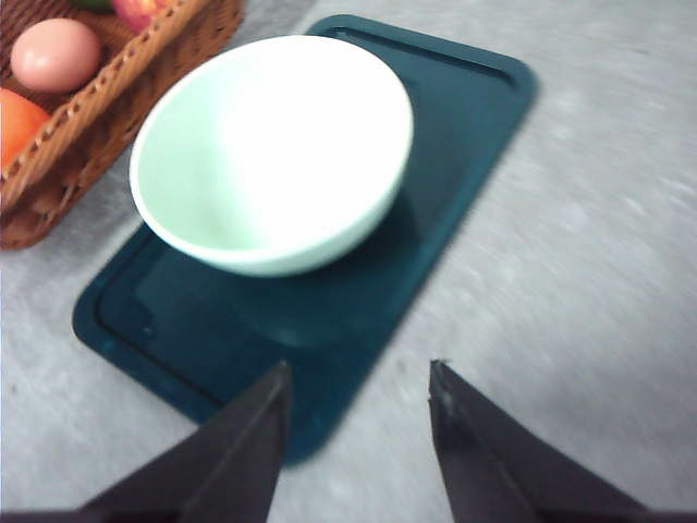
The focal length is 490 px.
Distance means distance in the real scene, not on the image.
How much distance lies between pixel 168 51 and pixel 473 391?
0.297 metres

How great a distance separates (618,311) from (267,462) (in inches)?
7.49

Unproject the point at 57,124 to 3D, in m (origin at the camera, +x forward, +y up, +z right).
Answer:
(0.262, 0.072, -0.159)

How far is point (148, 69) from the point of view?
0.304 metres

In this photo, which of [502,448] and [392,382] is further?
[392,382]

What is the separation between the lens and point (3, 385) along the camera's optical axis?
0.861 ft

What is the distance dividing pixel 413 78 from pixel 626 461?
0.779 feet

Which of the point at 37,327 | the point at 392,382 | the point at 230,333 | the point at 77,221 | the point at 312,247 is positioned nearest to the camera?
the point at 312,247

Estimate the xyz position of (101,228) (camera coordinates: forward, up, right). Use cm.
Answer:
(30.2, 1.9, -15.6)

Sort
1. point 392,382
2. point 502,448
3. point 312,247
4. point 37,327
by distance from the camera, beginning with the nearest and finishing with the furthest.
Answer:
point 502,448, point 312,247, point 392,382, point 37,327

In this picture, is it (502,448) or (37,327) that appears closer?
(502,448)

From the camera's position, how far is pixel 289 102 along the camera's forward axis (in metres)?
0.274

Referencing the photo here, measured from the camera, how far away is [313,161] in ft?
0.924

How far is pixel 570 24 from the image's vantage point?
1.038 ft

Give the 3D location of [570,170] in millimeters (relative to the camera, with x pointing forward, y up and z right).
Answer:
(268, 48, 115)

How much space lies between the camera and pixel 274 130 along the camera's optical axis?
28.1cm

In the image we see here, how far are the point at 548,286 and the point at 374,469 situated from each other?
11.9cm

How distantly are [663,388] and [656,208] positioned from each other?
0.091 metres

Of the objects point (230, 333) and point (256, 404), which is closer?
point (256, 404)

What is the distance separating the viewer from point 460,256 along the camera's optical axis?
255 mm

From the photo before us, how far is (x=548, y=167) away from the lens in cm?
27.0

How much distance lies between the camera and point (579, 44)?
12.09 inches

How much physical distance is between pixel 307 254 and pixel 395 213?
79 mm
